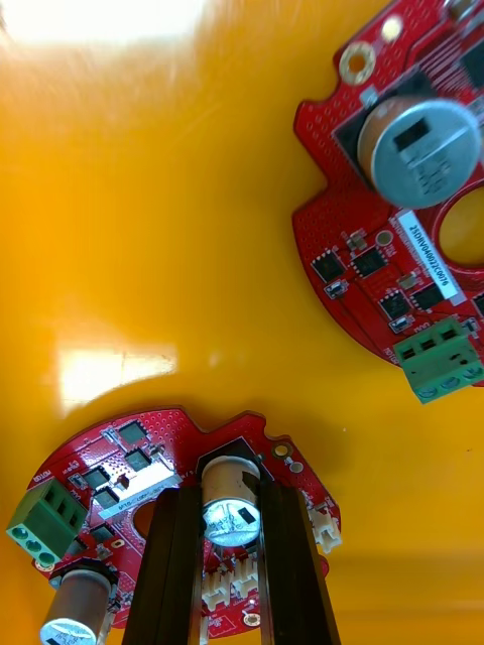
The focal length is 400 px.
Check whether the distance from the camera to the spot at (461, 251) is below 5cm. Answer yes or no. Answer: No
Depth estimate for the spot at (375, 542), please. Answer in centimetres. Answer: About 14.2cm from the camera.
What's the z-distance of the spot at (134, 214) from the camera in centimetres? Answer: Looks like 8.6cm.
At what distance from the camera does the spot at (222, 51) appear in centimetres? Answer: It's roughly 7.2cm from the lens.
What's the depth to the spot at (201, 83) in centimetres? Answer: 7.4cm, roughly.
